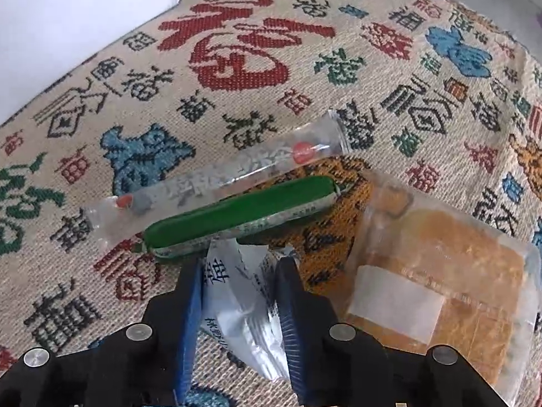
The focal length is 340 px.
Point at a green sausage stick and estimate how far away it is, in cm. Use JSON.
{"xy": [246, 217], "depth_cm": 15.4}
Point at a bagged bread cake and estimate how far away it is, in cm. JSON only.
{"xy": [440, 289], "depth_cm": 10.9}
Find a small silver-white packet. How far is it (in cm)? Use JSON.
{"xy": [240, 306], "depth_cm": 11.0}
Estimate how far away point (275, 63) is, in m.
0.235
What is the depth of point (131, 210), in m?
0.161
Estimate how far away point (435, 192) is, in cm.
18.1
